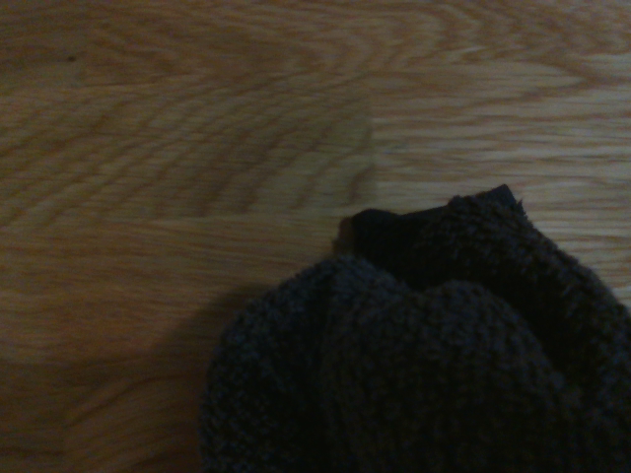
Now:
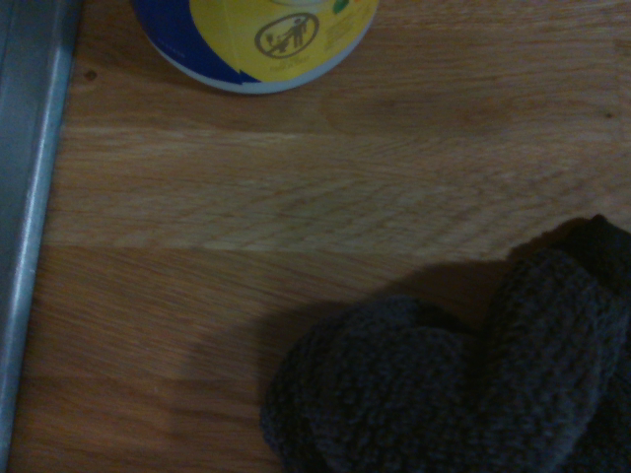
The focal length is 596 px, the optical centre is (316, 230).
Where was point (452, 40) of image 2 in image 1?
out of view
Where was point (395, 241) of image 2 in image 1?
out of view
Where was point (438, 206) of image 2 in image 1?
out of view
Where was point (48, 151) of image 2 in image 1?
out of view
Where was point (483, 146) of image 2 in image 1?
out of view
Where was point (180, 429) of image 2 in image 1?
out of view
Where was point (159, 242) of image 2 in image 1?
out of view
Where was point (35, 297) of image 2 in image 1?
out of view
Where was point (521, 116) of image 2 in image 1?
out of view
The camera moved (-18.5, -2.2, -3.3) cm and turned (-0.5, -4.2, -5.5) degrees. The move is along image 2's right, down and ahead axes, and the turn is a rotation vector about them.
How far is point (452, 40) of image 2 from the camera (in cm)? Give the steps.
In image 1: out of view, so can't triangulate
Depth ≈ 25.8 cm
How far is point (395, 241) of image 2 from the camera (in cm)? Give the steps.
In image 1: out of view, so can't triangulate
Depth ≈ 23.8 cm
